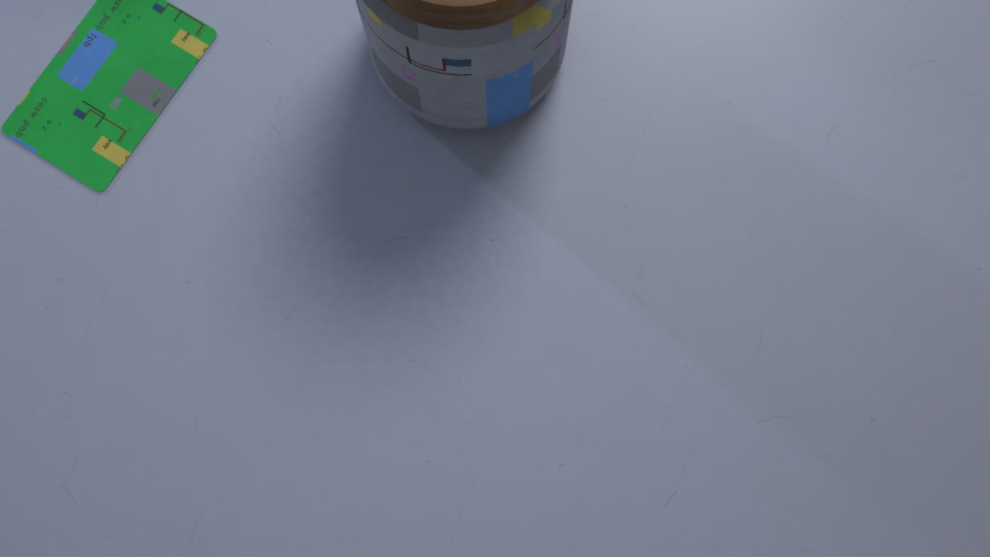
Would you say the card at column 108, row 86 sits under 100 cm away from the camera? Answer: Yes
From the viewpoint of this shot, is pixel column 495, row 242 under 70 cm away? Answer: Yes
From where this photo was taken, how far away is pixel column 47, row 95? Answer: About 43.5 cm
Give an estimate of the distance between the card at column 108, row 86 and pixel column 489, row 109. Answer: About 16.6 cm
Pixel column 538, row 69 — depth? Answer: About 39.4 cm
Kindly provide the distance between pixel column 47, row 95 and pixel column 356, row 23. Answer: About 13.5 cm
